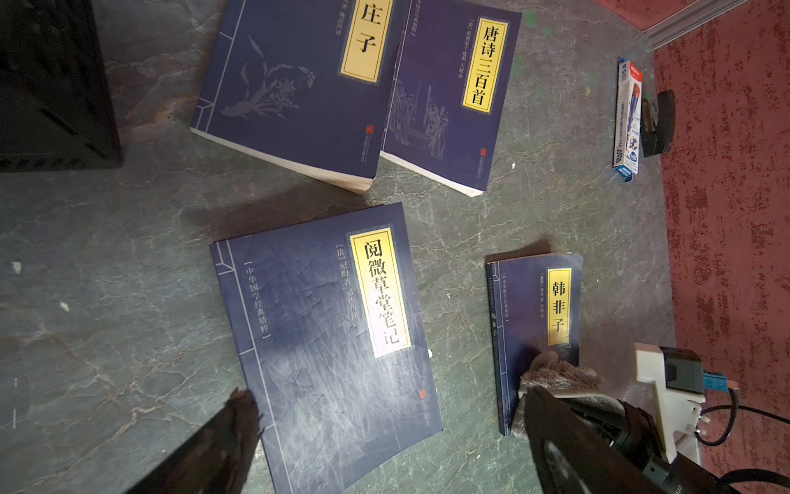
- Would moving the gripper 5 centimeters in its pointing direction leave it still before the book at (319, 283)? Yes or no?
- Yes.
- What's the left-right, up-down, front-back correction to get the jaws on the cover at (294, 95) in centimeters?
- Left 7.5 centimeters / up 8.8 centimeters / forward 17.7 centimeters.
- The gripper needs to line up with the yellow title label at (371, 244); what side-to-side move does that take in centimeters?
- Left 1.5 centimeters.
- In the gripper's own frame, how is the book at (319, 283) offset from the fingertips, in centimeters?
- Left 5.0 centimeters / down 2.2 centimeters / forward 9.8 centimeters.
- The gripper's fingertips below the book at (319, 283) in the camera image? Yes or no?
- Yes.
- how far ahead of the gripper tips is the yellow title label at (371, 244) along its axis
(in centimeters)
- 11.7 centimeters.
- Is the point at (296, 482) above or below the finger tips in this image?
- Below.
